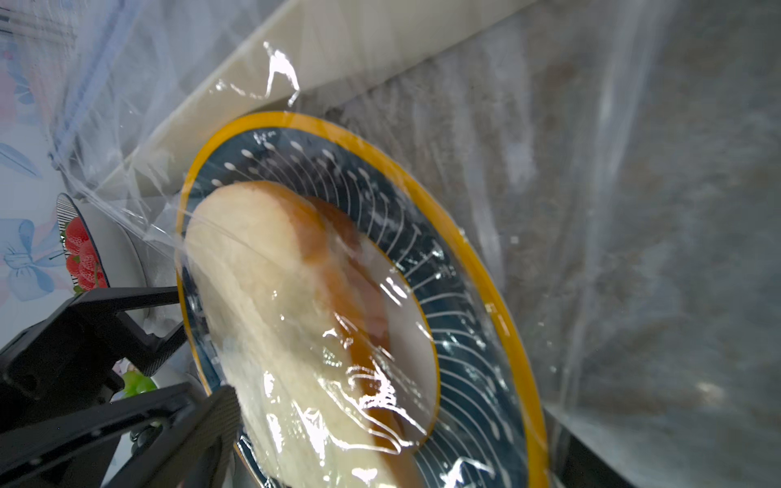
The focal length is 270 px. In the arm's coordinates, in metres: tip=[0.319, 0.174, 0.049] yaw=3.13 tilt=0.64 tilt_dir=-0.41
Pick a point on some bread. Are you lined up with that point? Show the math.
Bread: at (291, 299)
Going straight down, the gripper lands at: (384, 390)
Offset right in the image: about -0.035 m
Offset up in the image: about 0.028 m
Image right, in the arm's axes = (cos(yaw), sin(yaw)) = (cos(3.13), sin(3.13)) = (-1.000, 0.012)
Image up, in the arm's axes = (-sin(yaw), cos(yaw)) = (-0.012, -1.000)
Move = offset right * image right + offset up * image up = -0.035 * (-1.000, 0.012) + 0.028 * (-0.012, -1.000) = (0.035, -0.028) m
New position = tip + move = (0.319, 0.174) + (0.035, -0.028) = (0.354, 0.146) m
Length of the move = sqrt(0.035^2 + (-0.028)^2) = 0.045 m
Lined up (within 0.02 m)? 0.045 >= 0.02, so no
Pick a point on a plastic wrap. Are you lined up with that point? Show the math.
Plastic wrap: at (581, 124)
Going straight down, the gripper lands at: (384, 390)
Offset right in the image: about 0.046 m
Offset up in the image: about 0.085 m
Image right, in the arm's axes = (cos(yaw), sin(yaw)) = (cos(3.13), sin(3.13)) = (-1.000, 0.012)
Image up, in the arm's axes = (-sin(yaw), cos(yaw)) = (-0.012, -1.000)
Move = offset right * image right + offset up * image up = 0.046 * (-1.000, 0.012) + 0.085 * (-0.012, -1.000) = (-0.047, -0.084) m
New position = tip + move = (0.319, 0.174) + (-0.047, -0.084) = (0.272, 0.090) m
Length of the move = sqrt((-0.047)^2 + (-0.084)^2) = 0.096 m
Lined up (within 0.02 m)? 0.096 >= 0.02, so no
